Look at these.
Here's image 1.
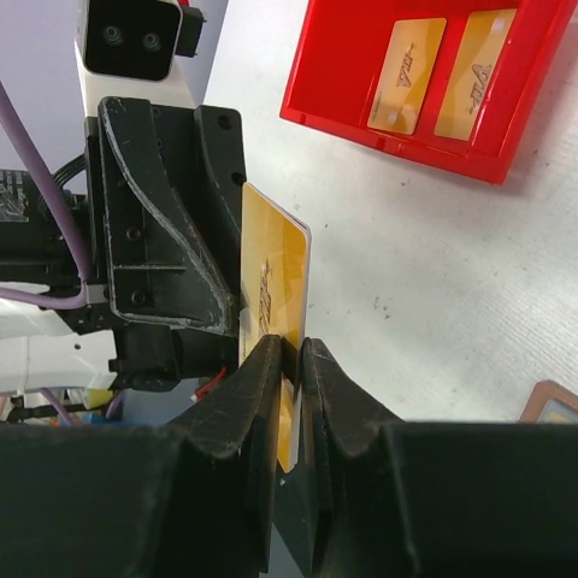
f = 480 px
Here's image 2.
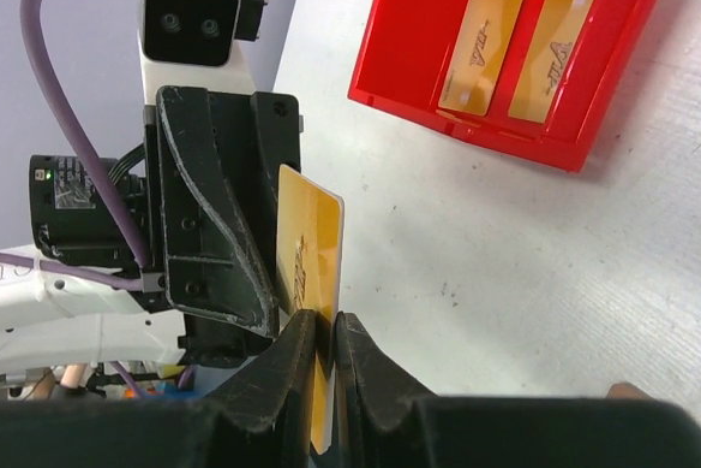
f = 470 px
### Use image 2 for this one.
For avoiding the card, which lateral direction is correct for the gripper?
left

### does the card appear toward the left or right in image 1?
right

